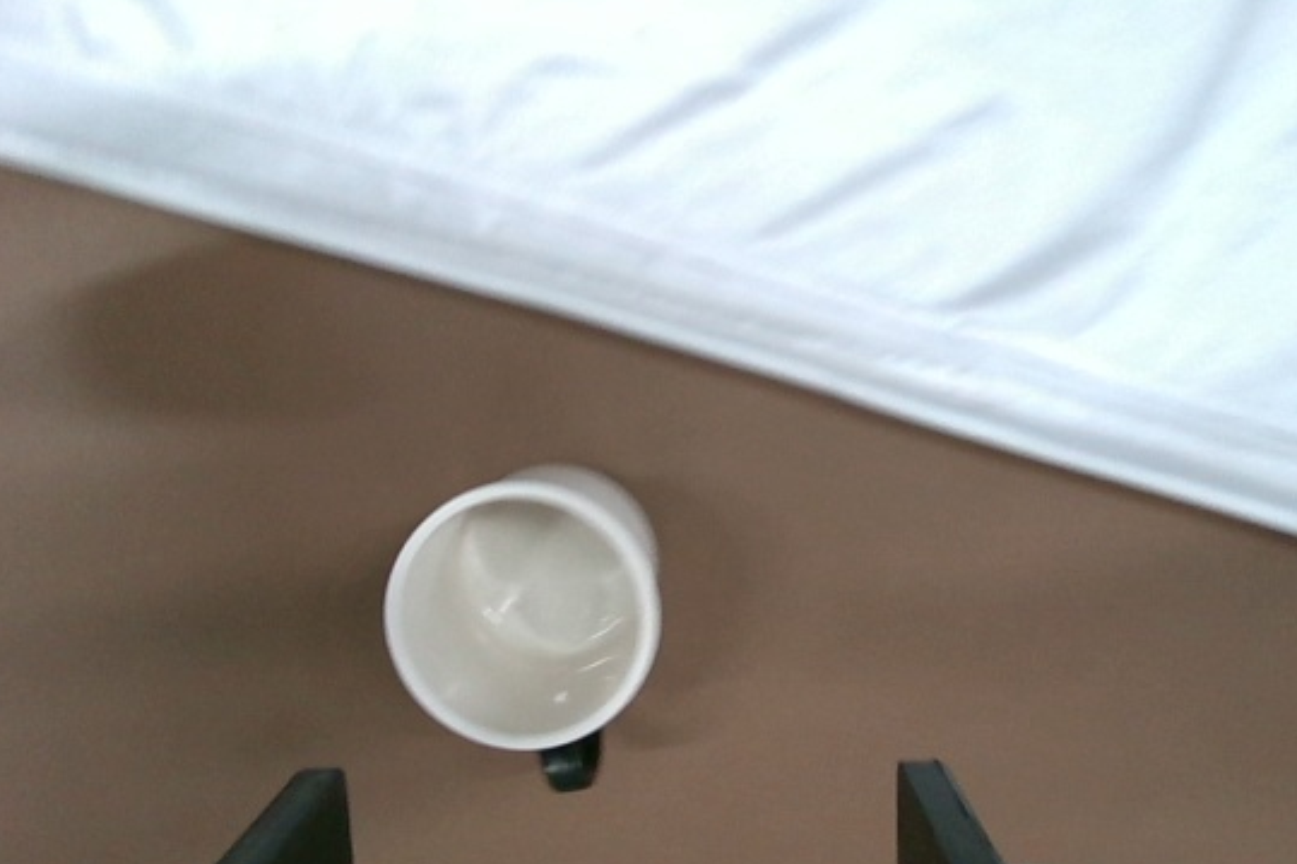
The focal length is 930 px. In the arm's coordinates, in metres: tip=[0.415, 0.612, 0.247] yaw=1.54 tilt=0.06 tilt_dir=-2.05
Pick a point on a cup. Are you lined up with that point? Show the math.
Cup: pixel (520, 598)
Where the gripper would land: (686, 531)
Error right in the picture ≈ -0.066 m
Error up in the picture ≈ -0.023 m
Picture right, in the arm's axes = (cos(yaw), sin(yaw)) = (cos(1.54), sin(1.54)) = (0.031, 1.000)
Picture up, in the arm's axes = (-sin(yaw), cos(yaw)) = (-1.000, 0.031)
Move = error right · picture right + error up · picture up = -0.066 · (0.031, 1.000) + (-0.023) · (-1.000, 0.031) = (0.021, -0.067) m
Goal = tip + move = (0.415, 0.612) + (0.021, -0.067) = (0.436, 0.545) m
Distance to move = √(0.021² + (-0.067)²) = 0.070 m
Lined up (within 0.02 m)? 0.070 ≥ 0.02, so no
